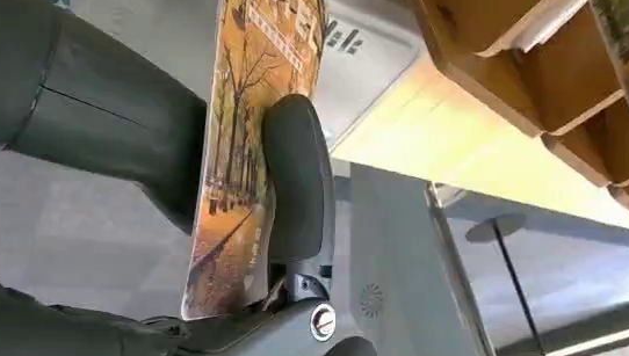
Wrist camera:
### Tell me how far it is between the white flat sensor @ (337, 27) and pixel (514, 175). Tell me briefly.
Approximately 21.1 centimeters.

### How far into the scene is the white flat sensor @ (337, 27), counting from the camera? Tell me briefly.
Close to 15.7 centimeters.

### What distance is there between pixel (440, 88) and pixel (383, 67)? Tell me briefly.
Looks like 7.3 centimeters.

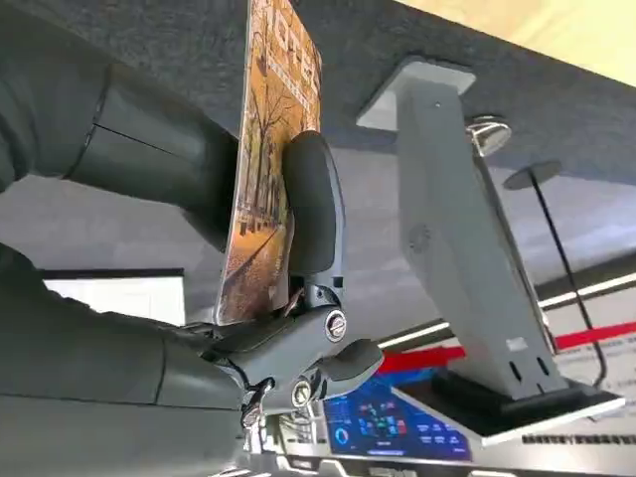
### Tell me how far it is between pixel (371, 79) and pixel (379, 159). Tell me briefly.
Approximately 51.5 centimeters.

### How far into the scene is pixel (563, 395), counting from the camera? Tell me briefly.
Close to 107.3 centimeters.

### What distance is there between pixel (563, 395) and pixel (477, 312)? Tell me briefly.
Looks like 27.7 centimeters.

